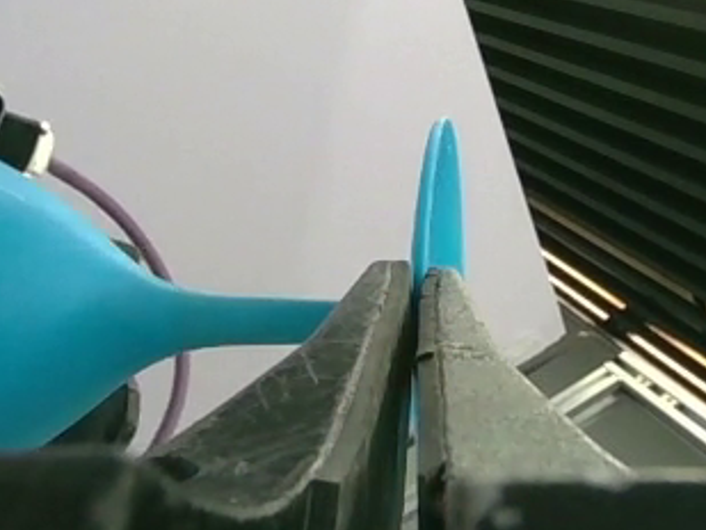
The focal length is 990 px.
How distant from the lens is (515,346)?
1.05 meters

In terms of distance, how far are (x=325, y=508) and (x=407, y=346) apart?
2.38 inches

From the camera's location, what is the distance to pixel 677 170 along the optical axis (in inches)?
119.35

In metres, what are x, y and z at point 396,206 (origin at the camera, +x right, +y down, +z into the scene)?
(0.043, -0.056, 0.940)

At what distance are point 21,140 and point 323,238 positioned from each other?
1.817 ft

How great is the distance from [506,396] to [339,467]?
0.073 ft

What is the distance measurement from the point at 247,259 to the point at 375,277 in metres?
0.77

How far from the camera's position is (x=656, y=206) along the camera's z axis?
327.4 cm

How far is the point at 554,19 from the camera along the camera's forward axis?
3.17 m

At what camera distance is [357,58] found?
34.29 inches

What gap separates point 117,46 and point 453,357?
0.73m

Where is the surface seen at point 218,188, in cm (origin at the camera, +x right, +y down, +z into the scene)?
(-11.3, -6.7, 85.9)

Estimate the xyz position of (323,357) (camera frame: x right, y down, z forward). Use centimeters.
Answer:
(-0.3, 0.9, 10.5)

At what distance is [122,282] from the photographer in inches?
7.21

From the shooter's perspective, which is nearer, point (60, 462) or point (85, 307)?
point (60, 462)

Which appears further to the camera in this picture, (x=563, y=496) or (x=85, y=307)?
(x=85, y=307)

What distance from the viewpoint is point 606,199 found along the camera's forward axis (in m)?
3.56

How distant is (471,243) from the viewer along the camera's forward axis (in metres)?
0.99

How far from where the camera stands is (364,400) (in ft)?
0.31

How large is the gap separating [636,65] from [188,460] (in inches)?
121.28

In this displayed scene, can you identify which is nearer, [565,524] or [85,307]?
[565,524]
